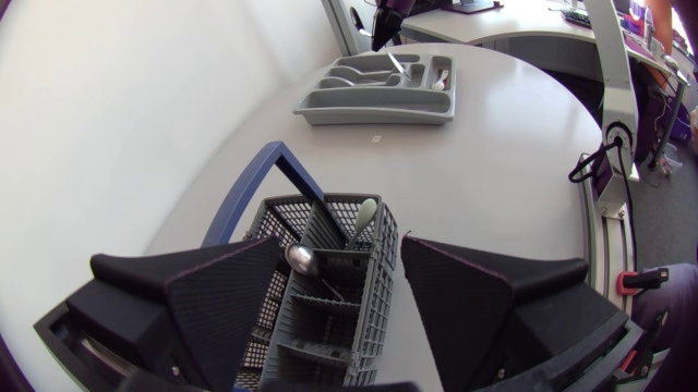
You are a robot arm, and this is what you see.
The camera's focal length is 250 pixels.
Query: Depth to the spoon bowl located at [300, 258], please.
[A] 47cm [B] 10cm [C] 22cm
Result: [C] 22cm
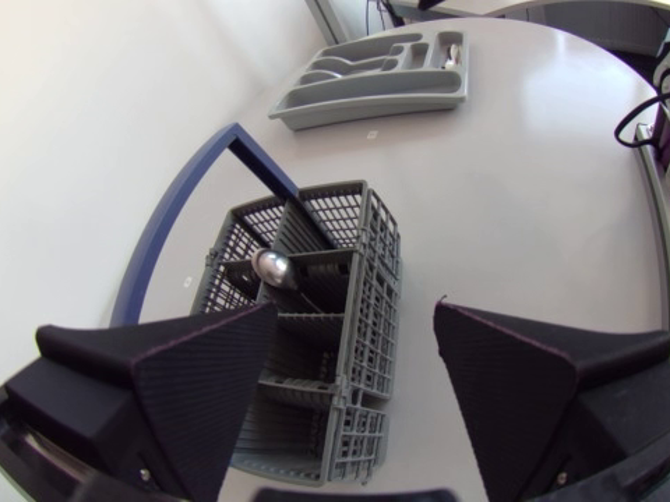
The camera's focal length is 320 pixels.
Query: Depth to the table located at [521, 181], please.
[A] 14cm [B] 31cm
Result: [B] 31cm
